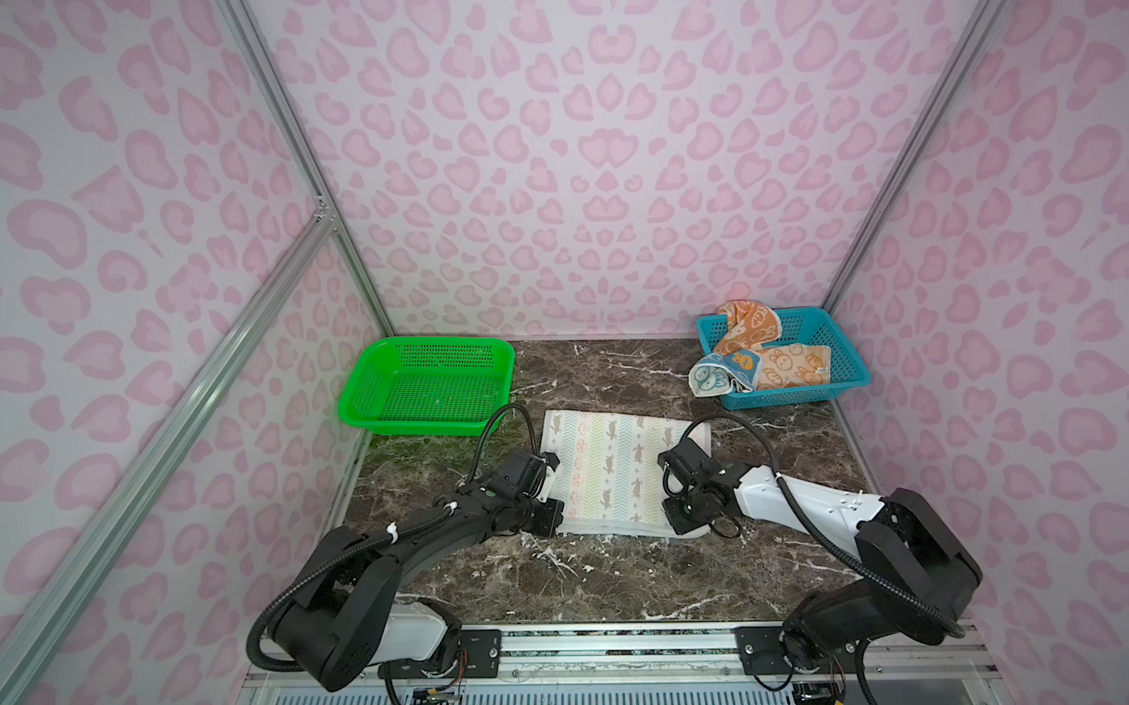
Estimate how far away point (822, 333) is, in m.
1.14
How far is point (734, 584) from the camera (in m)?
0.82
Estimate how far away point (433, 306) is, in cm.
118.2
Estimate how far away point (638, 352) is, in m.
1.20
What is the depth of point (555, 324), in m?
1.24
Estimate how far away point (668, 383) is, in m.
1.13
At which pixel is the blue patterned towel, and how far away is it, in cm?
(714, 374), 100.0 cm
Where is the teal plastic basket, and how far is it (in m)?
(819, 325), 1.152 m
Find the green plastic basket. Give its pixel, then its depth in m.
(416, 386), 1.118 m
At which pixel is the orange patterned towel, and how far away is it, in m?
(745, 328), 1.117 m
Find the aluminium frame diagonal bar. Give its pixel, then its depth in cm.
(287, 276), 79.2 cm
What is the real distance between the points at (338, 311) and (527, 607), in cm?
77.0
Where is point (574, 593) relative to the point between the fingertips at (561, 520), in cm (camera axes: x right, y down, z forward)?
2.8, 11.7, -5.7
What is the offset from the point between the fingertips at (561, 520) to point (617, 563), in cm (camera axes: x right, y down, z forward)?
11.0, 7.5, -2.6
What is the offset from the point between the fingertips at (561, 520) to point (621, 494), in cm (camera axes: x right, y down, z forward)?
12.5, -3.5, 5.6
